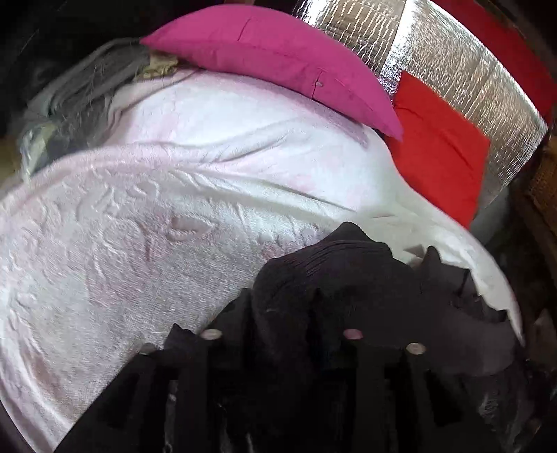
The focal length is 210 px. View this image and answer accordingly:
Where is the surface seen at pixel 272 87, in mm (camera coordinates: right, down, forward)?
(-7, -219, 252)

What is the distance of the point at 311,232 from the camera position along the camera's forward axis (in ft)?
0.715

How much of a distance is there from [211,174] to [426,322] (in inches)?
11.04

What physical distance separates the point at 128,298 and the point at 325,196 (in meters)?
0.234

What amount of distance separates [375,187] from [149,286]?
11.25 inches

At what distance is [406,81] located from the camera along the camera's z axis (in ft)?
1.375

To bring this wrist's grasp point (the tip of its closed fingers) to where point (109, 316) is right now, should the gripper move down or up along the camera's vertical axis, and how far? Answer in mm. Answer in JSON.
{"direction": "down", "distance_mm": 20}

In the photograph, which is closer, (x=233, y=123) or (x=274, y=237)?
(x=274, y=237)

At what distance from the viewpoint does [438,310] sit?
16.3cm

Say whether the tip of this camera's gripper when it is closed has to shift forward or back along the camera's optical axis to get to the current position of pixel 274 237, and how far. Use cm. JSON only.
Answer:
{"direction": "forward", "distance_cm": 7.1}

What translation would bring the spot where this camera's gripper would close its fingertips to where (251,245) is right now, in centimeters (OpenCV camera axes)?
(-2.2, -2.9, 5.7)

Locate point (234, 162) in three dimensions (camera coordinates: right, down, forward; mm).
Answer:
(-53, -95, 252)

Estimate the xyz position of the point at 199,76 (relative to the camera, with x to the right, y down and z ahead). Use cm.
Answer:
(-12.0, -25.2, 24.4)

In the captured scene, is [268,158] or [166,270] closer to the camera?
[166,270]

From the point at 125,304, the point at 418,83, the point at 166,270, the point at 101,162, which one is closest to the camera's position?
the point at 125,304

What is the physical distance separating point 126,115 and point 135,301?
30.0 cm

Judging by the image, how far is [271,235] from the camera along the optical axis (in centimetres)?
20.2

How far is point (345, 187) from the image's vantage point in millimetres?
257

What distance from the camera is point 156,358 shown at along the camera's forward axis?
0.066 metres

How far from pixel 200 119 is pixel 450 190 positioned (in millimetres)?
593

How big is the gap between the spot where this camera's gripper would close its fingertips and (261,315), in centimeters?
2.1

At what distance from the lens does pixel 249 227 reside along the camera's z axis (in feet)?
0.659

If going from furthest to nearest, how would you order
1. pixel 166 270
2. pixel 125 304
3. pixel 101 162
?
pixel 101 162, pixel 166 270, pixel 125 304

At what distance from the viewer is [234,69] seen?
0.231m

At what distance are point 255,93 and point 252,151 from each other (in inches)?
3.61

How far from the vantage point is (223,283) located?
0.156m

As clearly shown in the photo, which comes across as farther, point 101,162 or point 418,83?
point 418,83
